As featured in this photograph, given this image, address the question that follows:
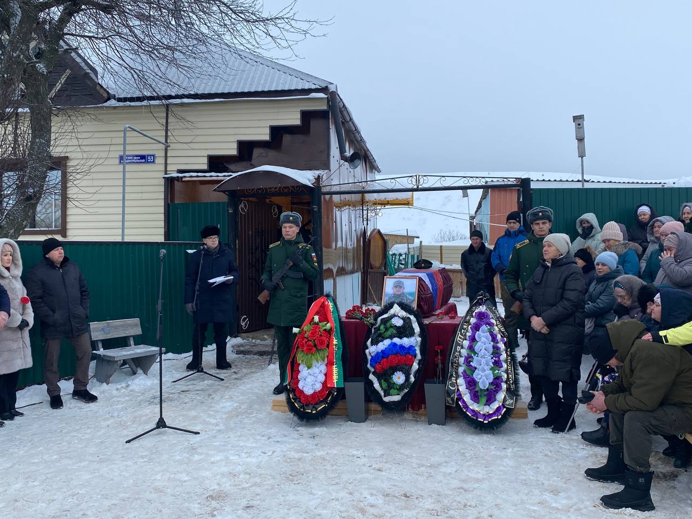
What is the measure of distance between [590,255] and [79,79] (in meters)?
9.63

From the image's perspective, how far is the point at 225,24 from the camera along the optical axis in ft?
29.2

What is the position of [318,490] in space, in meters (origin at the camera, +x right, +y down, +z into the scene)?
(-0.19, 1.58, 3.84)

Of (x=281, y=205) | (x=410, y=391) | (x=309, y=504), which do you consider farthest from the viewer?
(x=281, y=205)

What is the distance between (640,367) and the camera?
363 centimetres

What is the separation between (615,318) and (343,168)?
296 inches

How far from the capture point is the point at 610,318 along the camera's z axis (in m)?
5.66

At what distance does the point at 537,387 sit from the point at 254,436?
2.87 metres

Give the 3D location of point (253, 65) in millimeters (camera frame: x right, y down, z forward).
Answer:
(-1909, -3990, 11516)

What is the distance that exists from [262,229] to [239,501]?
692cm

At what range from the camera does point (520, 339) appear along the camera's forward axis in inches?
362

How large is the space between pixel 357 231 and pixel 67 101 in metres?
7.03

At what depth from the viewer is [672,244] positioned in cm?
491

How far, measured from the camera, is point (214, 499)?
372 centimetres

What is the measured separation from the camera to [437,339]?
220 inches

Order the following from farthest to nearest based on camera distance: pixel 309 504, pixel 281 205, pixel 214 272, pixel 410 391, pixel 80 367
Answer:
pixel 281 205, pixel 214 272, pixel 80 367, pixel 410 391, pixel 309 504

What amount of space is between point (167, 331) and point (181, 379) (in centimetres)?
162

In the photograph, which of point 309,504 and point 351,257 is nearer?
point 309,504

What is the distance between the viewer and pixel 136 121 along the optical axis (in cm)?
1080

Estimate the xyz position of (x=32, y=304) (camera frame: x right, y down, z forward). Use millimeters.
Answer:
(-3280, 473, 5855)

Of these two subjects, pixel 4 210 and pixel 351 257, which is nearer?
pixel 4 210

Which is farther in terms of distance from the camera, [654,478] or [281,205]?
[281,205]

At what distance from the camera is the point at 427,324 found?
18.5 feet
